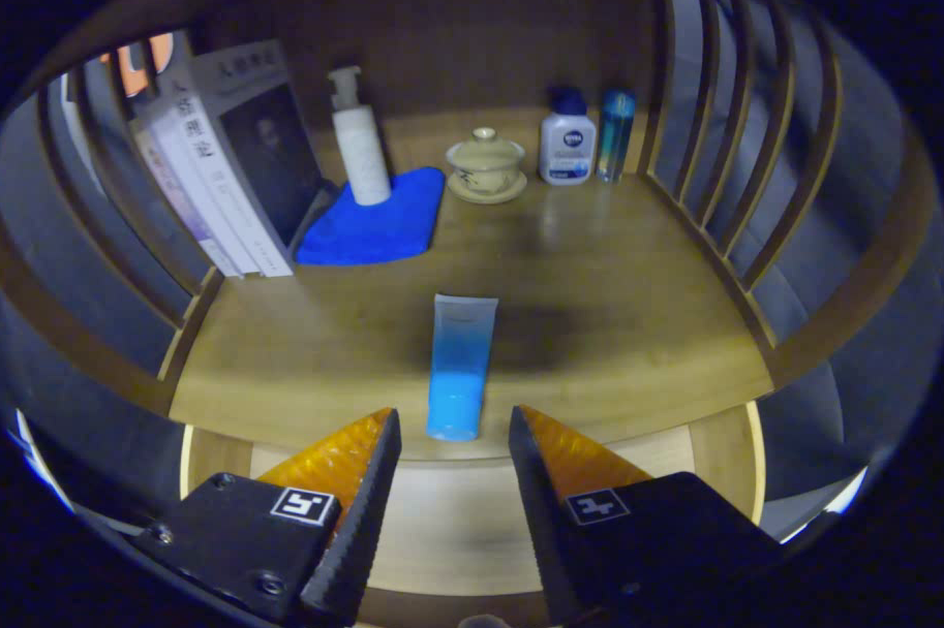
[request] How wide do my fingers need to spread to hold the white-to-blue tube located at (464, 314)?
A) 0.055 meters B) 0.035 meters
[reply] B)
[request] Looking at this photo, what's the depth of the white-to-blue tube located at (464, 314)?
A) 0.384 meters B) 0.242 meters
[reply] B)
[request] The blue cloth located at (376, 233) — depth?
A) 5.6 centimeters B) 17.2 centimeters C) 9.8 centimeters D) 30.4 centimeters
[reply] D)
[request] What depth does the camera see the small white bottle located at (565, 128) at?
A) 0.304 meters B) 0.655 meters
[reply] A)
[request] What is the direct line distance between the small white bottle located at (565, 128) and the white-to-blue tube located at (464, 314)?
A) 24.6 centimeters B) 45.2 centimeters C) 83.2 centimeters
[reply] A)
